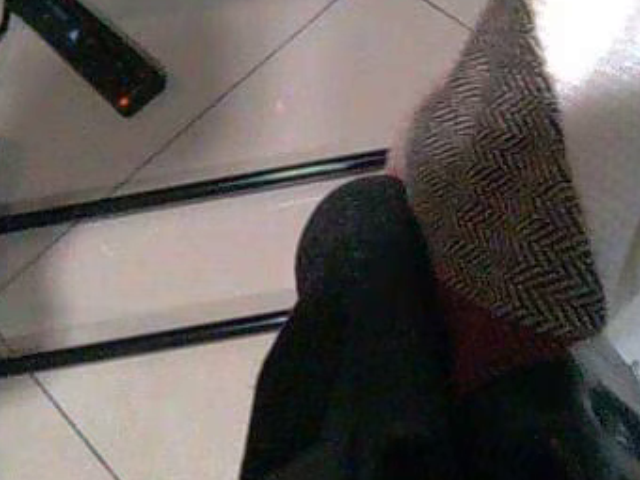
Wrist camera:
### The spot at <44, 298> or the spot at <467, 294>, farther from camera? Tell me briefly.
It's the spot at <44, 298>.

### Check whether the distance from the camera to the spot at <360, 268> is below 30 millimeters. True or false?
False

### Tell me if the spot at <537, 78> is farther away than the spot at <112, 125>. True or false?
False

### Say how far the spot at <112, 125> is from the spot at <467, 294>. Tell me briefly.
About 831 millimeters, straight-line.

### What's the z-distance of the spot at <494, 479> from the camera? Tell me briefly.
Roughly 64 millimeters from the viewpoint.

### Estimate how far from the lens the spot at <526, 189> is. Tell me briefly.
Depth: 62 millimeters.

